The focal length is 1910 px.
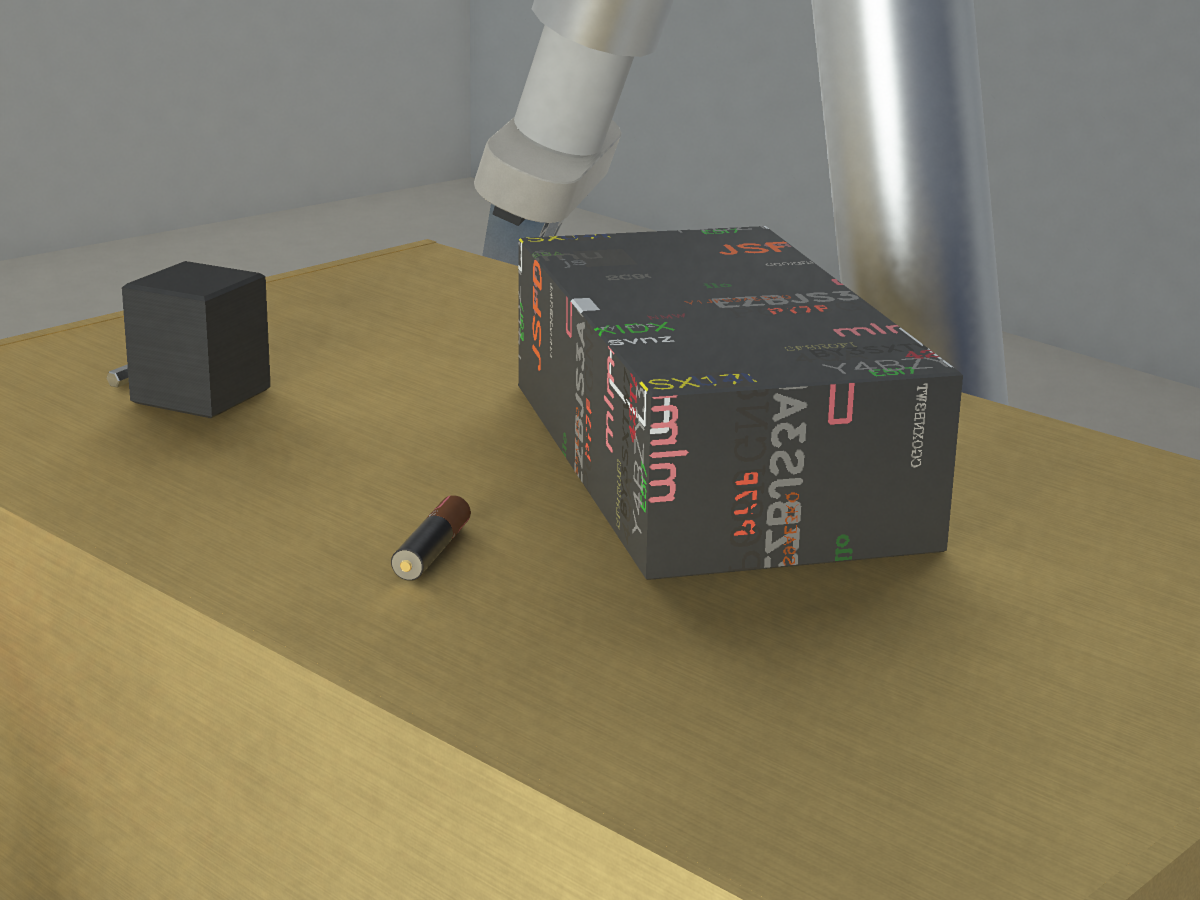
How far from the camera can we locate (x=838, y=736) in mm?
489

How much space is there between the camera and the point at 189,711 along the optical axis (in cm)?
56.8

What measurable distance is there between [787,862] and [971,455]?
274mm

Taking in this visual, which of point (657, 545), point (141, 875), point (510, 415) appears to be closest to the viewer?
point (657, 545)

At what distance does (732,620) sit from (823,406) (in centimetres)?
7.1

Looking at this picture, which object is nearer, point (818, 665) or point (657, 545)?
point (818, 665)

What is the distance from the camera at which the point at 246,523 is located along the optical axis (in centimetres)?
61.0

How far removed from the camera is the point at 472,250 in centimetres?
438.9

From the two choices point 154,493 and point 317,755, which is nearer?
point 317,755

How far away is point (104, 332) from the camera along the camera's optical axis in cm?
79.1

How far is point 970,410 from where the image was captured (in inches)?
28.41

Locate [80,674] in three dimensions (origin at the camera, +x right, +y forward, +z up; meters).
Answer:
(-0.166, 0.610, -0.072)

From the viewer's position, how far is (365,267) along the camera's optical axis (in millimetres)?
890

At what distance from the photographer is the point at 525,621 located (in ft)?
1.797

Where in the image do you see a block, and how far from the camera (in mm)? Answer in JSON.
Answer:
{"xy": [196, 338], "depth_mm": 687}

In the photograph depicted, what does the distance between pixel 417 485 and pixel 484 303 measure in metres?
0.212

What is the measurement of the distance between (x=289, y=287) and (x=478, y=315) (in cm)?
9.5

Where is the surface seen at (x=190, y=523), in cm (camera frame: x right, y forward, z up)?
(-13.1, 60.9, -2.3)
